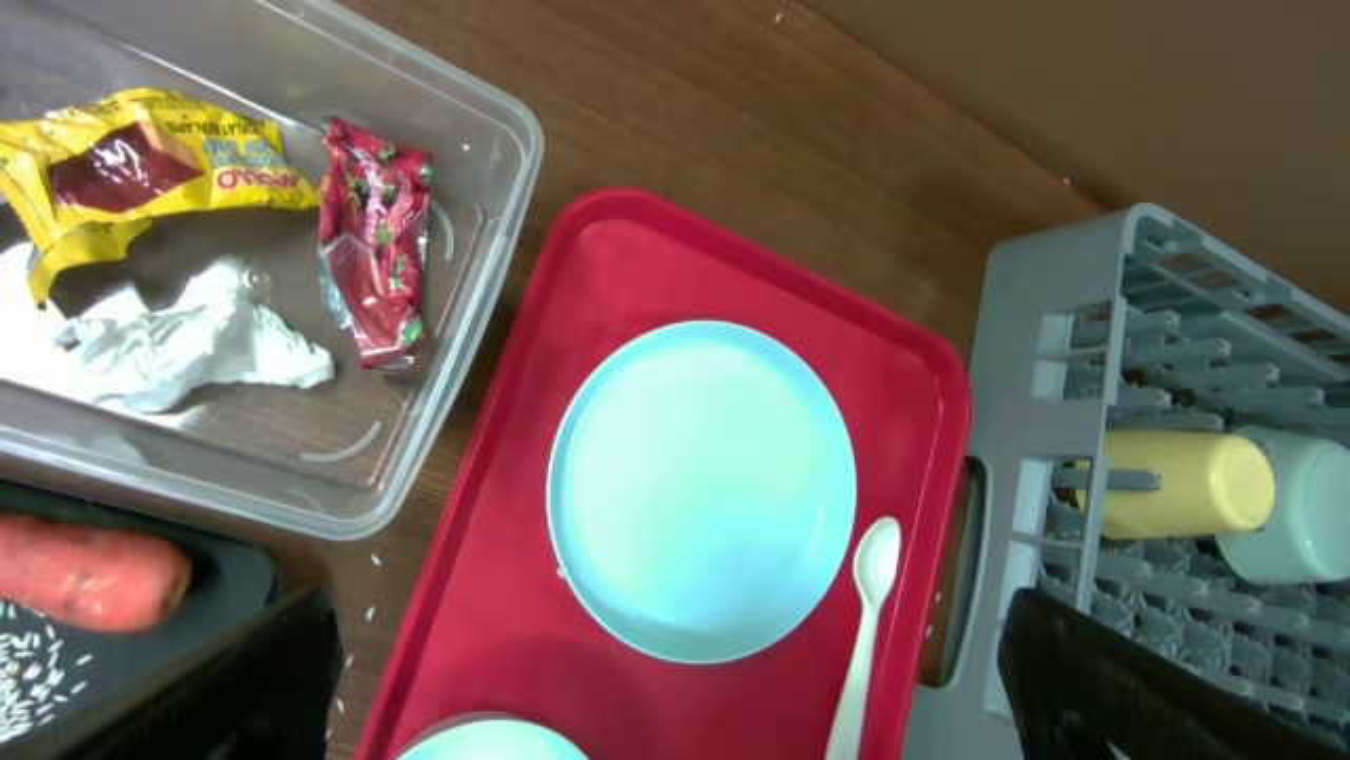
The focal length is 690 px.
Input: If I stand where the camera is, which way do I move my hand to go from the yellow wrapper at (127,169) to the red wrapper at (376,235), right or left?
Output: right
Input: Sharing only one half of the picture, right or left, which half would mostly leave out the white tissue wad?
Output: right
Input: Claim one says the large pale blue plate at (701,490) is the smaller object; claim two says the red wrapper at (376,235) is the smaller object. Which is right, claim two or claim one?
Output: claim two
